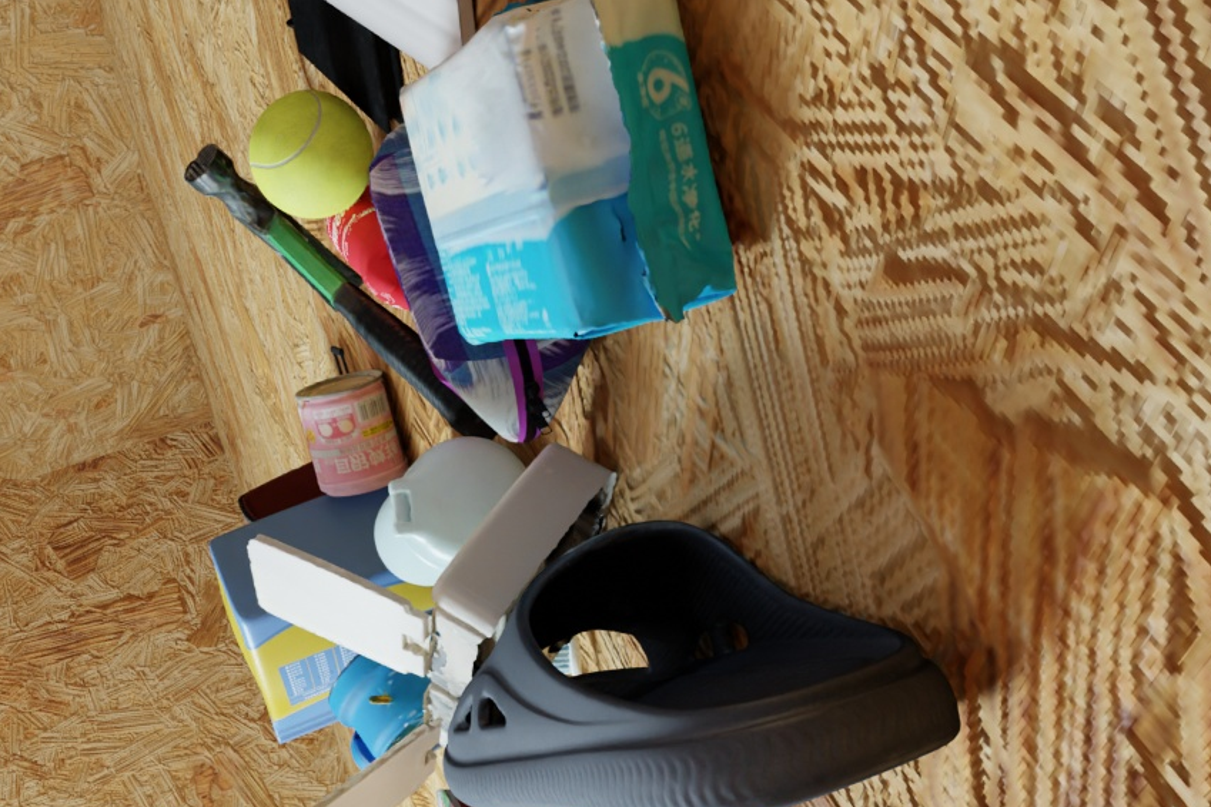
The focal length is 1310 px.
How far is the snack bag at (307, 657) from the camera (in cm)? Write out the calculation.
Edge pixels: (252, 523), (331, 724)
Physical size across the line of sight ≈ 16.6 cm
Apparent size = √((331 - 252)² + (724 - 523)²) = 216 px
Distance from the camera = focal length × physical size / apparent size = 1310 × 16.6 / 216 = 100.7 cm
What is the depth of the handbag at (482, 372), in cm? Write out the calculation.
Edge pixels: (370, 167), (565, 395)
Physical size across the line of sight ≈ 12.8 cm
Apparent size = √((565 - 370)² + (395 - 167)²) = 300 px
Distance from the camera = focal length × physical size / apparent size = 1310 × 12.8 / 300 = 55.9 cm
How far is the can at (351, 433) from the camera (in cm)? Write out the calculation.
Edge pixels: (336, 376), (368, 492)
Physical size across the line of sight ≈ 8.8 cm
Apparent size = √((368 - 336)² + (492 - 376)²) = 120 px
Distance from the camera = focal length × physical size / apparent size = 1310 × 8.8 / 120 = 96.1 cm
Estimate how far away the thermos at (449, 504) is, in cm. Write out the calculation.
Edge pixels: (495, 440), (390, 572)
Physical size across the line of sight ≈ 9.0 cm
Apparent size = √((495 - 390)² + (572 - 440)²) = 169 px
Distance from the camera = focal length × physical size / apparent size = 1310 × 9.0 / 169 = 69.8 cm
